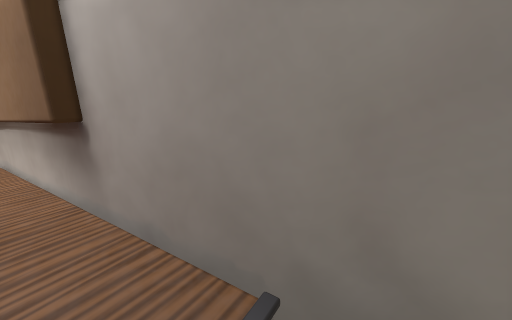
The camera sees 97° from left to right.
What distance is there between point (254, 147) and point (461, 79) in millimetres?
397

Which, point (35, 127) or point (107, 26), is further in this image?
point (35, 127)

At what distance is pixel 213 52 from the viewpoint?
0.579 meters

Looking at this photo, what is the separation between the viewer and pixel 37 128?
1.510 m

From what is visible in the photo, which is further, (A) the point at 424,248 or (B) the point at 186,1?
(B) the point at 186,1

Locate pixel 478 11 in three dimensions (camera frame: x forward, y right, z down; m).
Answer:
(0.315, 0.306, -0.204)

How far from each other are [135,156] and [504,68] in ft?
3.312

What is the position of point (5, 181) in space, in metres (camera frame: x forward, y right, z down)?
(1.741, -1.908, 0.164)

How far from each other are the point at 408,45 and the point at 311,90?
169 millimetres

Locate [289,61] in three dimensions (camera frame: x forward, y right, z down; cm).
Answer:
(47.6, 7.0, -20.5)

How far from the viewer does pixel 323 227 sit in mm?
515

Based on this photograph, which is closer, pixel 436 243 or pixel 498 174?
pixel 498 174

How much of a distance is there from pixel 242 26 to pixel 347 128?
32.8 centimetres

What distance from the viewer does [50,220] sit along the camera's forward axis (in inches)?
42.32

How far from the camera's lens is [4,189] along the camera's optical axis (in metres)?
1.553

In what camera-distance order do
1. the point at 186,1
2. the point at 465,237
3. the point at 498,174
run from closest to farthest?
the point at 498,174 → the point at 465,237 → the point at 186,1

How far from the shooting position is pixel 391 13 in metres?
0.367

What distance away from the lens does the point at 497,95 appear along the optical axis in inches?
12.67

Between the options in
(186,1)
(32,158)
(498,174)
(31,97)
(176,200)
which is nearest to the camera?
(498,174)

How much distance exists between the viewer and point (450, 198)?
0.376m

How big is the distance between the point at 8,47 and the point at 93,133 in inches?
23.79

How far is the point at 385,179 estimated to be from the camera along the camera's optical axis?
42.4 cm

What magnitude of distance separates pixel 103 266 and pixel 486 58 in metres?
1.040
